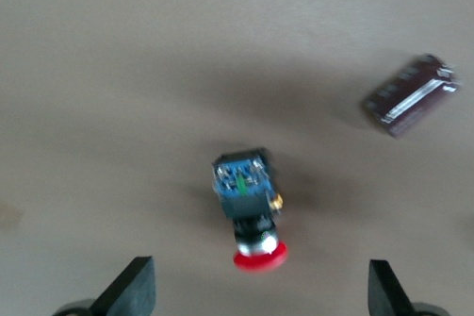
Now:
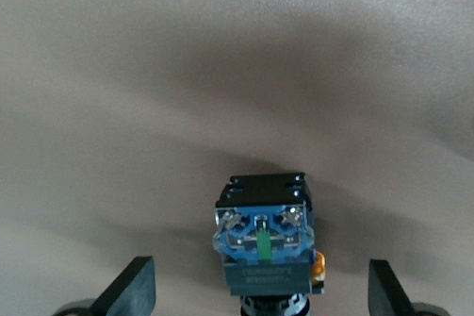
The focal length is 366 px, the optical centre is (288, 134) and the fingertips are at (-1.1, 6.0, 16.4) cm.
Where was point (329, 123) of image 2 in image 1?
[273, 116]
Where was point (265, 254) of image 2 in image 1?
[242, 191]
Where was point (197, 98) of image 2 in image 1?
[196, 107]
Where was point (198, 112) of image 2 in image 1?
[198, 115]
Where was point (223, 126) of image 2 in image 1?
[214, 123]
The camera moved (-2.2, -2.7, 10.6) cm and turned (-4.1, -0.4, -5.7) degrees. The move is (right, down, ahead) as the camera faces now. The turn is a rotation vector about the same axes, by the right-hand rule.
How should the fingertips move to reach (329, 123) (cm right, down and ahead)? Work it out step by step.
Match in image 1: (273, 116)
Lens distortion: small
Without the rotation = (273, 116) rotated by (4.1, 0.4, 5.7) degrees = (279, 88)
Shift in x = 279 - 329 = -50 px
Pixels from centre = 279 - 288 = -9 px
Depth = (focal length * move right - pixels from centre * move ahead) / shift = (366 * (-2.2) - (-9) * 10.6) / (-50) = (-805.2 - (-95.4)) / (-50) = -709.8 / (-50) = 14.2 cm
Right of the camera = (x - centre x) * depth / focal length = (329 - 288) * 14.2 / 366 = 1.6 cm
Down from the camera = (y - centre y) * depth / focal length = (123 - 134) * 14.2 / 366 = -0.4 cm
Offset = (right, down, depth) - fingertips = (1.6, -0.4, 14.2) - (-1.1, 6.0, 16.4) = (2.7, -6.4, -2.2) cm
Between the fingers? no
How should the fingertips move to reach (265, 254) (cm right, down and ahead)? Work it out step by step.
Match in image 1: (242, 191)
Lens distortion: small
Without the rotation = (242, 191) rotated by (4.1, 0.4, 5.7) degrees = (241, 160)
Shift in y = 160 - 254 = -94 px
Pixels from centre = 160 - 134 = 26 px
Depth = (focal length * move down - pixels from centre * move ahead) / shift = (366 * (-2.7) - 26 * 10.6) / (-94) = (-988.2 - 275.6) / (-94) = -1263.8 / (-94) = 13.4 cm
Right of the camera = (x - centre x) * depth / focal length = (265 - 288) * 13.4 / 366 = -0.8 cm
Down from the camera = (y - centre y) * depth / focal length = (254 - 134) * 13.4 / 366 = 4.4 cm
Offset = (right, down, depth) - fingertips = (-0.8, 4.4, 13.4) - (-1.1, 6.0, 16.4) = (0.3, -1.6, -3.0) cm
Between the fingers? no
